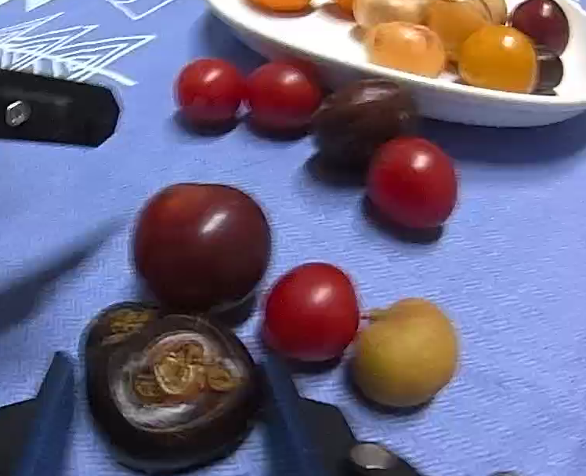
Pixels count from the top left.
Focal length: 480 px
| closer to viewer the dark fruit near (x=171, y=385) vs the surface at (x=0, y=42) | the dark fruit near (x=171, y=385) |
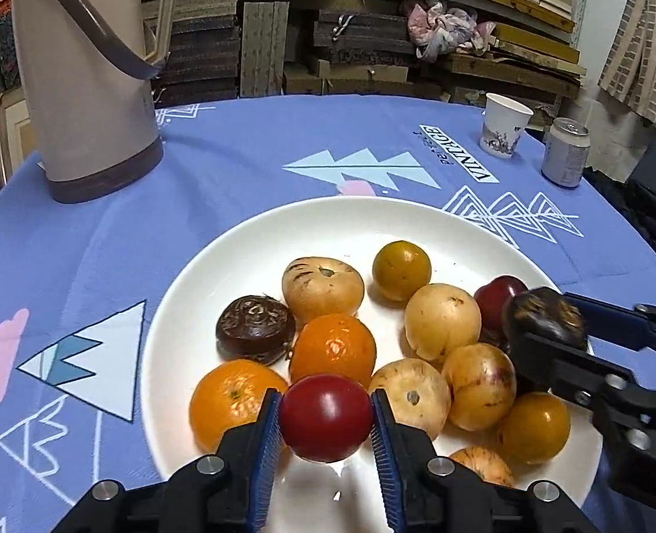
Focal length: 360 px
| closer to viewer the white plate near (x=233, y=263) vs the drink can near (x=566, y=152) | the white plate |
